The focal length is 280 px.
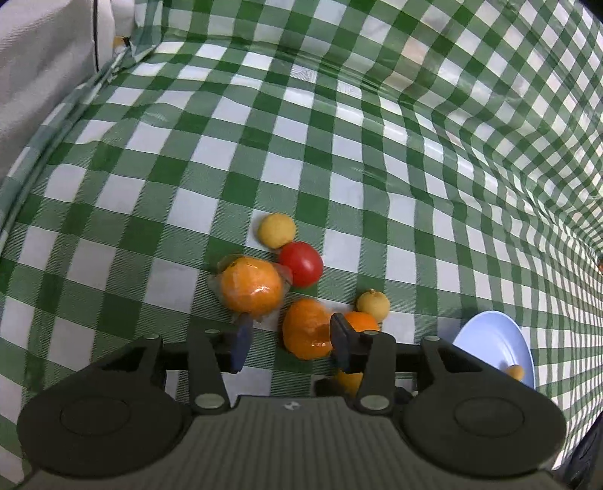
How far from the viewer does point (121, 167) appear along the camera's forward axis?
189 mm

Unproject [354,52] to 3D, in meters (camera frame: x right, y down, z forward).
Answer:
(0.078, -0.258, 0.290)

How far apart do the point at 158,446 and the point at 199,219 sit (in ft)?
0.57

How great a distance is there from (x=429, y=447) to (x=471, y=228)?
0.33 meters

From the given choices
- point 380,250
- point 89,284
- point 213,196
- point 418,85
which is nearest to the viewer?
point 89,284

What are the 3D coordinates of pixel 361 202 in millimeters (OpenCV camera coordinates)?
(62, -45, 252)

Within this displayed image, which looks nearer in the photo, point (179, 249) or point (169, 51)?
point (179, 249)

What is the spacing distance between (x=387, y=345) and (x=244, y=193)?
16.7cm

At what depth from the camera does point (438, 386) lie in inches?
2.38

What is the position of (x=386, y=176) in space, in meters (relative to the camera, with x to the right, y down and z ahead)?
(0.097, -0.080, 0.276)

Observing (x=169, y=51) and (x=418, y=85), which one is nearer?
(x=169, y=51)

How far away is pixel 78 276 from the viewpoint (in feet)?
0.49

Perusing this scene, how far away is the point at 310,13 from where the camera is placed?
0.25 metres

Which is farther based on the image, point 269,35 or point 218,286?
point 269,35

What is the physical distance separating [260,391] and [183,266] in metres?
0.10

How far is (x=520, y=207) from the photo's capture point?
0.36 m

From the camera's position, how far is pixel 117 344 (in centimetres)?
14.7

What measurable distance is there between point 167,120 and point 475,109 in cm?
42.7

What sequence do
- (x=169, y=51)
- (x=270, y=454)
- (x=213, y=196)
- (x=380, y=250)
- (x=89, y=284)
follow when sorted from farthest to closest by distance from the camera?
(x=169, y=51) → (x=380, y=250) → (x=213, y=196) → (x=89, y=284) → (x=270, y=454)

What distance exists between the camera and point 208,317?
176 mm

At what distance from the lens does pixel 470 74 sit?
0.28 meters

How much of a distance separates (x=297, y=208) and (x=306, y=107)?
0.14 metres

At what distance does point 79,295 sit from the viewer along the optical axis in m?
0.15
